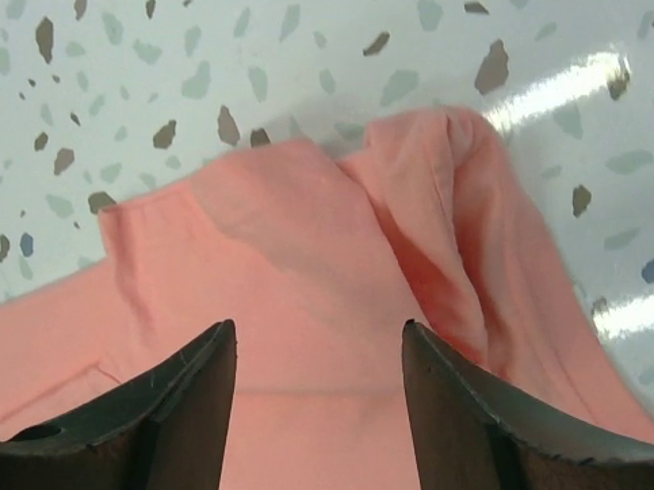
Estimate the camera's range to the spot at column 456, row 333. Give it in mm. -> 225
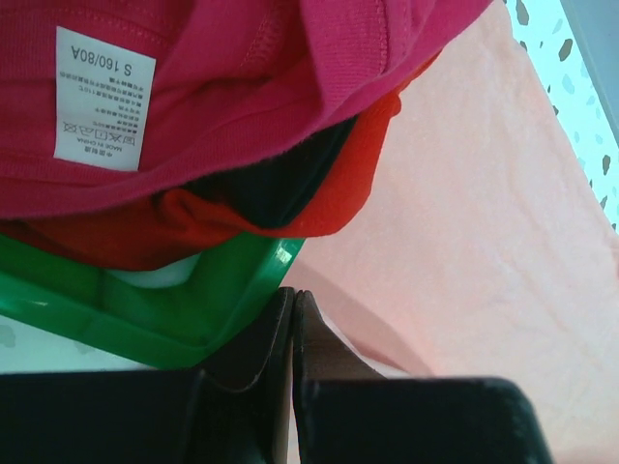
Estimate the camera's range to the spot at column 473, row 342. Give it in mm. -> 306
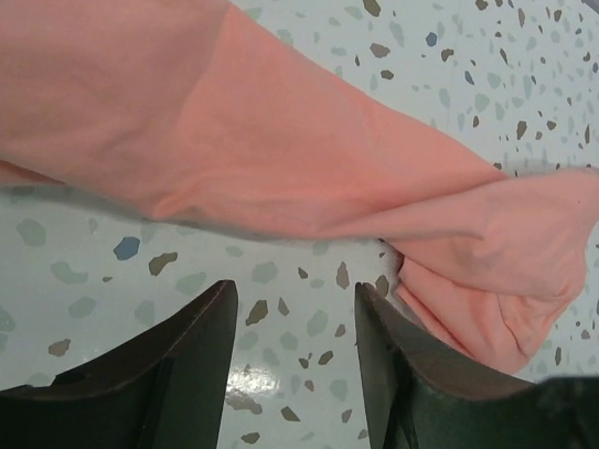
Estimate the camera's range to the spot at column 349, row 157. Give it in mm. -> 301
